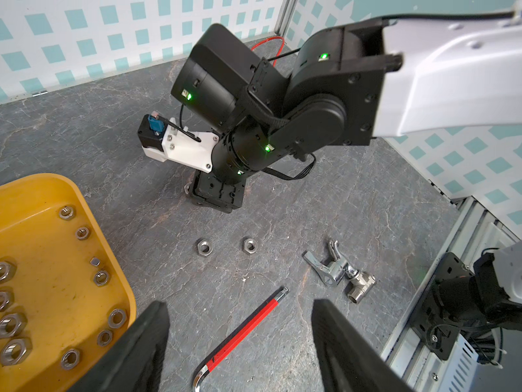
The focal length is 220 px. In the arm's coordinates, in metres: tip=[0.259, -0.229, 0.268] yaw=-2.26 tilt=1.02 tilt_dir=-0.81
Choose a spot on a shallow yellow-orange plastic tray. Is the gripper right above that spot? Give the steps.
Shallow yellow-orange plastic tray: at (4, 225)
Going straight down, the gripper lands at: (200, 325)
Gap right in the picture ≈ -0.285 m
Gap up in the picture ≈ 0.113 m
Picture right, in the arm's axes = (cos(yaw), sin(yaw)) = (cos(-2.26), sin(-2.26)) = (-0.636, -0.772)
Picture up, in the arm's axes = (-sin(yaw), cos(yaw)) = (0.772, -0.636)
Move = gap right × picture right + gap up × picture up = -0.285 × (-0.636, -0.772) + 0.113 × (0.772, -0.636) = (0.268, 0.148) m
Target = tip + move = (0.259, -0.229) + (0.268, 0.148) = (0.527, -0.081) m
Distance to move = √(0.268² + 0.148²) = 0.306 m
Lined up (within 0.02 m)? 0.306 ≥ 0.02, so no
